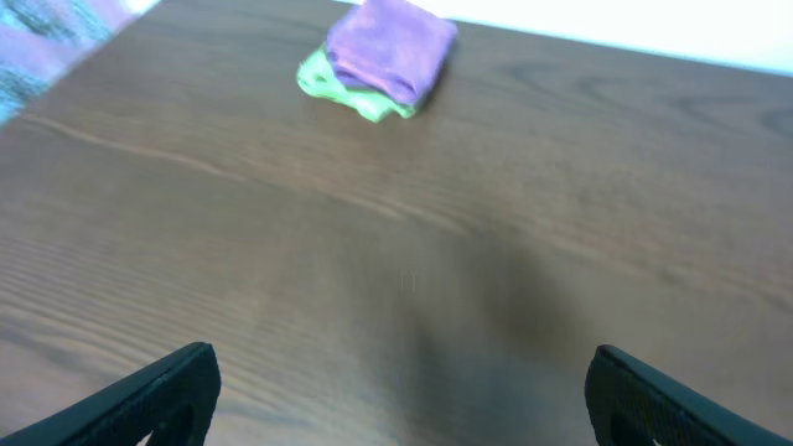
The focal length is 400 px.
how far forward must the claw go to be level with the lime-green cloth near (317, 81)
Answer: 39.6 centimetres
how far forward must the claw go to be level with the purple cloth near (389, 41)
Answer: 39.8 centimetres
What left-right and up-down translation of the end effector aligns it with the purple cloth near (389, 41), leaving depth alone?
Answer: Left by 1.1 centimetres / up by 5.8 centimetres
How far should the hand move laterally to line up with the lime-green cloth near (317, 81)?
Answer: Left by 9.0 centimetres
